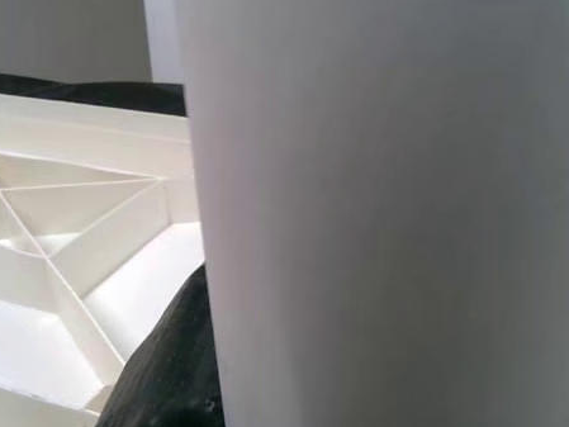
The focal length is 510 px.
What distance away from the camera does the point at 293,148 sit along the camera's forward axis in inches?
1.90

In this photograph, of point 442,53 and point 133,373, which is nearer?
point 442,53

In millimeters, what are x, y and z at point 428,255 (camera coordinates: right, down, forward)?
(14, 4, 50)

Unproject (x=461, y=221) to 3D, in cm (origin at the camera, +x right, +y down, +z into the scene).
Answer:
(1.7, 0.1, 4.8)

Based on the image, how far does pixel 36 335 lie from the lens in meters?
0.247

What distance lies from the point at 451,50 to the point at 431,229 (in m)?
0.017

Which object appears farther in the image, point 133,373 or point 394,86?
point 133,373

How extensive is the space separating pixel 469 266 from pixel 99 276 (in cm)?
27.5

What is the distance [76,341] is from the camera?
0.795ft

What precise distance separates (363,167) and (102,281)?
0.890ft

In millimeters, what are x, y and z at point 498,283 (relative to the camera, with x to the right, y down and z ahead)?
(22, 7, 51)

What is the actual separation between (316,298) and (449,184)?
0.059 feet

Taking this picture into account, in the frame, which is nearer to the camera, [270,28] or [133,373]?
[270,28]

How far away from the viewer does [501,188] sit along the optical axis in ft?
0.154

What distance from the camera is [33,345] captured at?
23.9cm

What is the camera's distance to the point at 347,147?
47mm

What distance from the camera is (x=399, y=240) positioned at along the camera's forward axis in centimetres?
4.9

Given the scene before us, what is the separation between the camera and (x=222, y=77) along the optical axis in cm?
4.9

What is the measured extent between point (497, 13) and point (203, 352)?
0.165 ft

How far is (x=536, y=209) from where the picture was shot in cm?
4.8

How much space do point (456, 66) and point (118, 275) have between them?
0.284 meters
